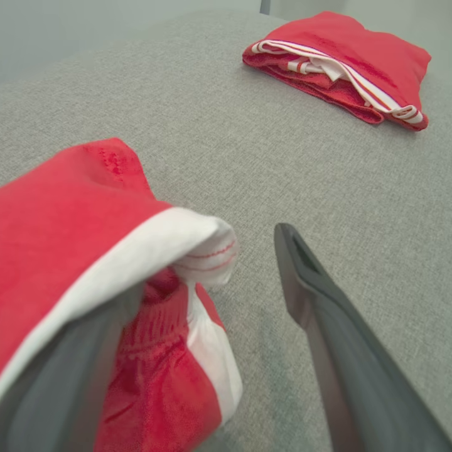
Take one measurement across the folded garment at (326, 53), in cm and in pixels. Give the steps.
True size ≈ 13.8 cm
Endpoints: (276, 29), (419, 97)
Size in pixels = sqrt((419 - 276)^2 + (97 - 29)^2) = 158 px
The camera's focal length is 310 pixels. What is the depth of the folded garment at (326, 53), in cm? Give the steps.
Depth = focal length * true size / size in pixels = 310 * 13.8 / 158 = 27.1 cm
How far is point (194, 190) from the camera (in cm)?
19.6
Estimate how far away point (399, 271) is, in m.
0.177
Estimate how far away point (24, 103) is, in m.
0.238
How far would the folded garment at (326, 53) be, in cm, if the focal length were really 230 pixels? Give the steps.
Depth = focal length * true size / size in pixels = 230 * 13.8 / 158 = 20.1 cm
